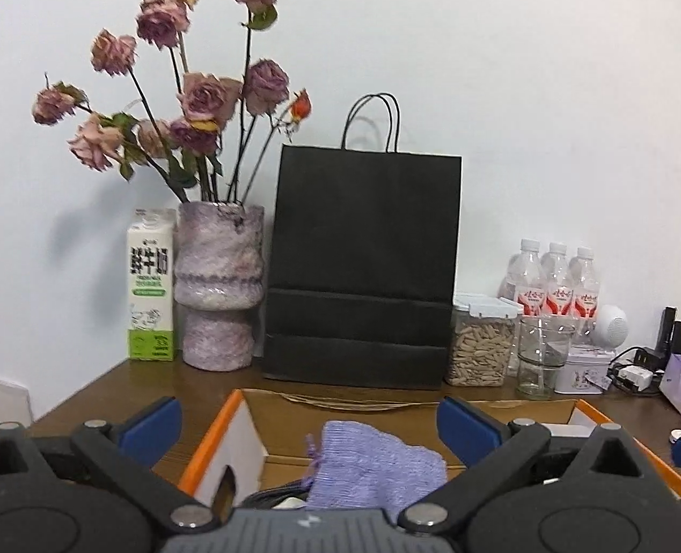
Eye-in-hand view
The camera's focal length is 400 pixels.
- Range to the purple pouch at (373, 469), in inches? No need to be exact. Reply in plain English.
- The purple pouch at (373, 469) is at a depth of 8 inches.
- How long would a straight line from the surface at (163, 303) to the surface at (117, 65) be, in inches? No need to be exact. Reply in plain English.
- The actual distance between the surface at (163, 303) and the surface at (117, 65) is close to 14 inches.
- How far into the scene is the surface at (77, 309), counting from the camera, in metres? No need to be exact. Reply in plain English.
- Measured from the camera, the surface at (77, 309) is 0.66 metres away.
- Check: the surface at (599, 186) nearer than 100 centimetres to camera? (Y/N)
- Y
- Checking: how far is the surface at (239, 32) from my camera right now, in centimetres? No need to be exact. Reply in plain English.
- Relative to the camera, the surface at (239, 32) sits at a depth of 61 centimetres.
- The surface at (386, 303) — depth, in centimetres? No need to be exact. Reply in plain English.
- From where the picture was taken, the surface at (386, 303) is about 54 centimetres away.
